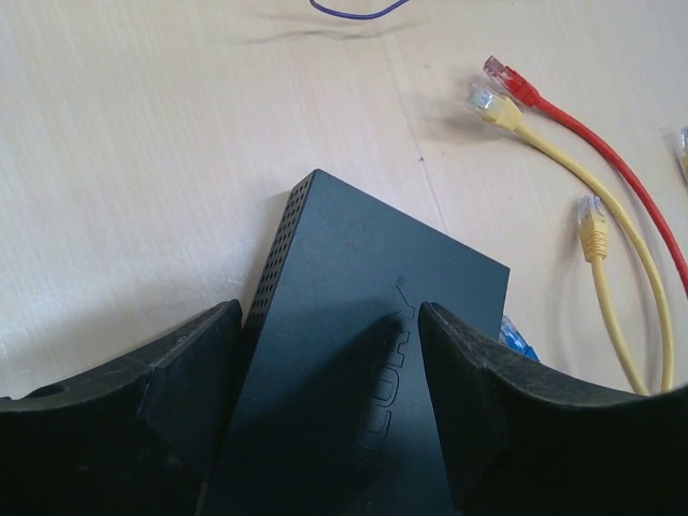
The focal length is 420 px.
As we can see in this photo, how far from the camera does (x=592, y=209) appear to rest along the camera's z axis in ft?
0.79

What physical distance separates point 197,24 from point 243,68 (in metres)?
0.02

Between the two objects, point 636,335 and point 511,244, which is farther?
point 636,335

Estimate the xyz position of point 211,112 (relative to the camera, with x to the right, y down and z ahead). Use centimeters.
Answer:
(-5.2, -5.8, 15.9)

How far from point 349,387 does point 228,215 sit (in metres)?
0.08

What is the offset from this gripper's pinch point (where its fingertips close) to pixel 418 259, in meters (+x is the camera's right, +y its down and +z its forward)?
(0.032, -0.018, 0.006)

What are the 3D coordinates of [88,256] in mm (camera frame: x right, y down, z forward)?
(-83, -2, 134)

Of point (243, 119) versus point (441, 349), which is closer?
point (441, 349)

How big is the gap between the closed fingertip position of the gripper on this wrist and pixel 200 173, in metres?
0.07

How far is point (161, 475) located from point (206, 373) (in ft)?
0.10

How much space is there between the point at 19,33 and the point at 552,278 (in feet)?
0.83

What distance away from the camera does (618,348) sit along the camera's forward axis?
0.748ft

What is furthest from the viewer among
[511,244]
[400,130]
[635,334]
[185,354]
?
[635,334]

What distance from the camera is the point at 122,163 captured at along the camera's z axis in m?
0.14

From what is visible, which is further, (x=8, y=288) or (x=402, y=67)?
(x=402, y=67)

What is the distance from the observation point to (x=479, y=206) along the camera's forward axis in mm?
216

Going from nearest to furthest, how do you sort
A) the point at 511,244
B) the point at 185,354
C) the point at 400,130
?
the point at 185,354, the point at 400,130, the point at 511,244

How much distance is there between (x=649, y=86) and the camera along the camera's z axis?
318mm

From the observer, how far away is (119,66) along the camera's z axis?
14.7 cm

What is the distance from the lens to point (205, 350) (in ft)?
0.37

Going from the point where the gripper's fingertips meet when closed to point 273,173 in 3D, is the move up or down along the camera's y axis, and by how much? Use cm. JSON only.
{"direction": "up", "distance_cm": 5.2}

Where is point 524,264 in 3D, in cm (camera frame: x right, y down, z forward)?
(9.5, 0.0, 22.4)

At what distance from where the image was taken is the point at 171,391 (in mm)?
90

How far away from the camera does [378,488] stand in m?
0.14

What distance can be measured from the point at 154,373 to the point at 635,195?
32.0 cm

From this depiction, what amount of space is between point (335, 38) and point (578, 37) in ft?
0.64

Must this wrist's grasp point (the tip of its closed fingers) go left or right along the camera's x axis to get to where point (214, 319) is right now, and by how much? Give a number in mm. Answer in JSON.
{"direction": "left", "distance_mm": 33}
